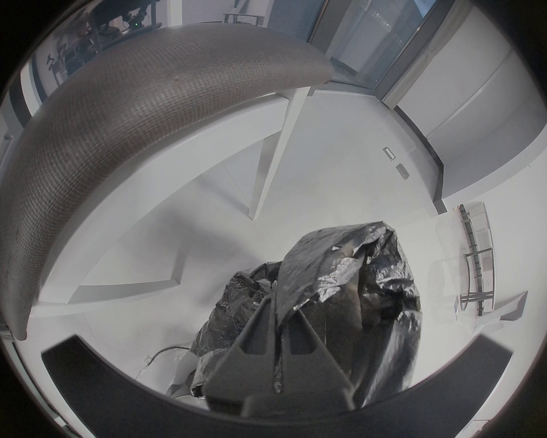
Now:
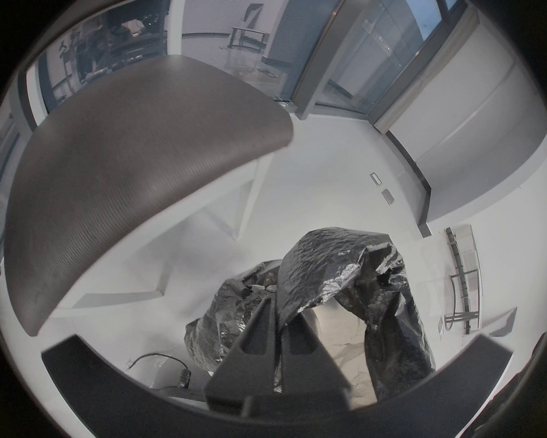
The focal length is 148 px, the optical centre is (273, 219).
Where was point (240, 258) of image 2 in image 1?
[259, 239]
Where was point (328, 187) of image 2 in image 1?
[343, 162]
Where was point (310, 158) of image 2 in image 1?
[321, 133]
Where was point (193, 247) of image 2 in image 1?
[207, 231]
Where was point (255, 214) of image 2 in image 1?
[270, 191]
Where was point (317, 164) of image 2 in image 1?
[329, 139]
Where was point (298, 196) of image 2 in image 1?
[313, 171]
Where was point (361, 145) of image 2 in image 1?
[371, 120]
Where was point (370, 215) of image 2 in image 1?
[386, 190]
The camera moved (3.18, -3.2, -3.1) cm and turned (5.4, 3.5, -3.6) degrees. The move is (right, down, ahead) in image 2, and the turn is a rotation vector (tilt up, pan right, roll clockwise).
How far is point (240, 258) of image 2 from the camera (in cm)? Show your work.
Same point in image 1: (259, 239)
Lens distortion: small
Corrected for the turn = (259, 239) rotated by (-5.4, -3.5, 3.6) degrees = (248, 252)
Disparity in x = 248 - 240 = 8 px, too small to triangulate
Estimated depth ≈ 49.8 cm
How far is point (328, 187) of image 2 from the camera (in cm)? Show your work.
Same point in image 1: (343, 162)
Lens distortion: too large to triangulate
Estimated depth ≈ 77.3 cm
